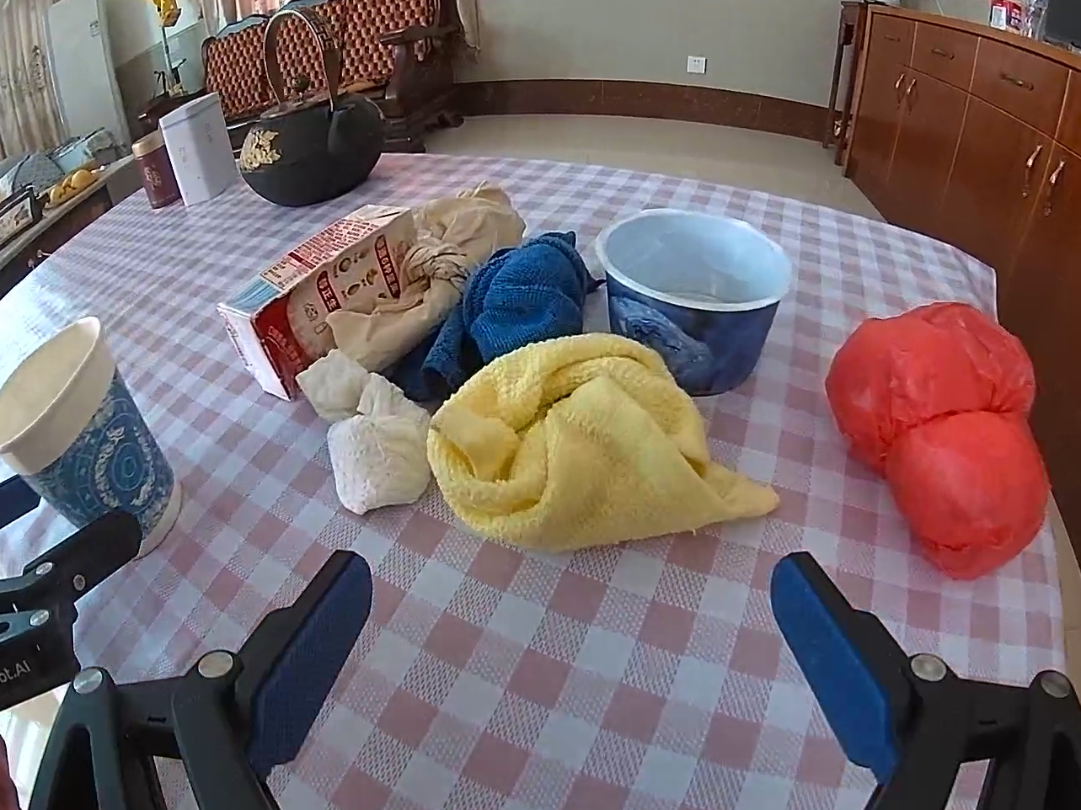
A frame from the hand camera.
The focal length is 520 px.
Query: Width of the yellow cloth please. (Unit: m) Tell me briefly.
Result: That'd be about 0.081 m.
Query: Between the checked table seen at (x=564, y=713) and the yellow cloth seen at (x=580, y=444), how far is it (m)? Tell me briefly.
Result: Roughly 0.077 m.
